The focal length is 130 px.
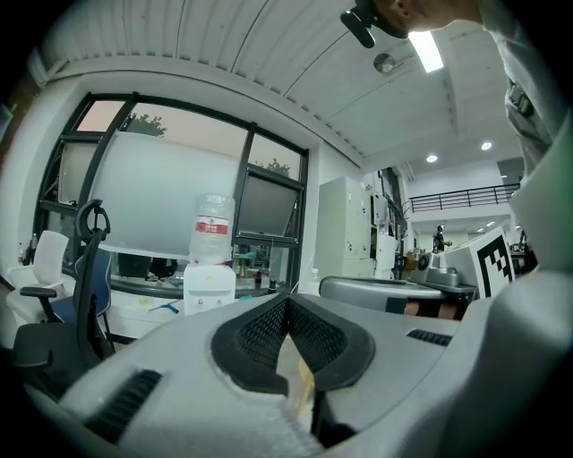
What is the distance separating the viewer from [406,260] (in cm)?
396.6

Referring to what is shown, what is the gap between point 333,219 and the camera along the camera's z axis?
145.3 cm

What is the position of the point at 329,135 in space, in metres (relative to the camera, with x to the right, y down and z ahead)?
(0.713, -1.481, 1.889)

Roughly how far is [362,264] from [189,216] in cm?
198.4

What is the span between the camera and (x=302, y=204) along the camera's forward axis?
190.9cm

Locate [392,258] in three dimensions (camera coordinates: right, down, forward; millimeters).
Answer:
(1682, 496, 1780)

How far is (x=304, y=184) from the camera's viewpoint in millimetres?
1937

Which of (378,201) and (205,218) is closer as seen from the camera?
(205,218)

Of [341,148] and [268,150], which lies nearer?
[268,150]

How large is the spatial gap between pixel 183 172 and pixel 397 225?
6.48m

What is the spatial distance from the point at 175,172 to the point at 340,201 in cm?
180.0

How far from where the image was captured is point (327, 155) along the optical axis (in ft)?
6.27

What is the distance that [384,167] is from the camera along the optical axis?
2127 mm

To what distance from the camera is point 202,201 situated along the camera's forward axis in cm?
73.7

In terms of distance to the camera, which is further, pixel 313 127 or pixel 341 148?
pixel 341 148

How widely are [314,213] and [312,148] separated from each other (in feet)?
3.68

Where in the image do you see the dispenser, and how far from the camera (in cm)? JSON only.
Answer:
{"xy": [209, 289], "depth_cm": 67.7}

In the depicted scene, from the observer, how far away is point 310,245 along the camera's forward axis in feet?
5.56
